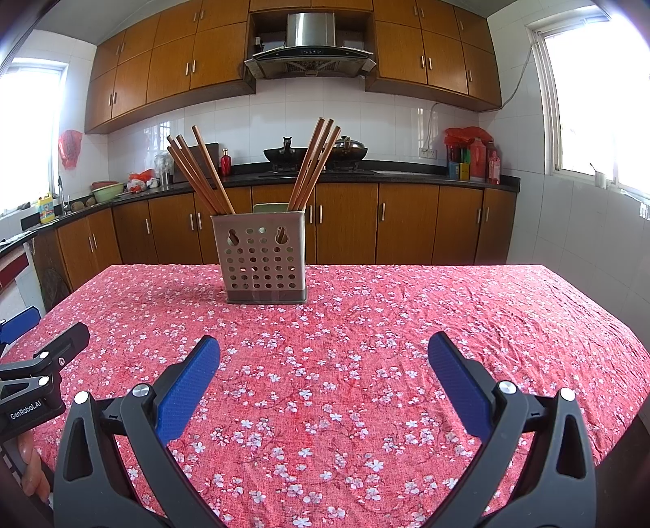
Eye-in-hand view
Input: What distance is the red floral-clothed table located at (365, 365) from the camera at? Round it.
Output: 26 cm
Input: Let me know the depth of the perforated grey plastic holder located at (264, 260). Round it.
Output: 36 cm
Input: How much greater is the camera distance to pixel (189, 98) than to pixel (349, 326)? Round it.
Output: 110 cm
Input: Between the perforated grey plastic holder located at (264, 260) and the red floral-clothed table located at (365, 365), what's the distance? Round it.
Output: 20 cm
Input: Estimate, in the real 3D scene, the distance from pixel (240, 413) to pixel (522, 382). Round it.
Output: 31 cm
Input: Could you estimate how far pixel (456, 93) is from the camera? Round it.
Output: 139 cm
